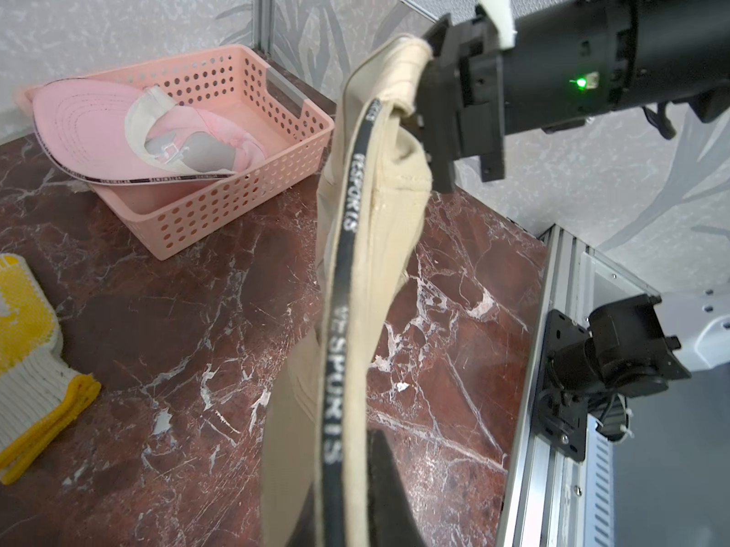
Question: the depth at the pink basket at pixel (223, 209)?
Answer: ~0.373 m

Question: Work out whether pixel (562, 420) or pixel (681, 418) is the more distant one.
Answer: pixel (681, 418)

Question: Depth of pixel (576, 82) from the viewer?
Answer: ~0.158 m

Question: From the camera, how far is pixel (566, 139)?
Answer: ~0.546 m

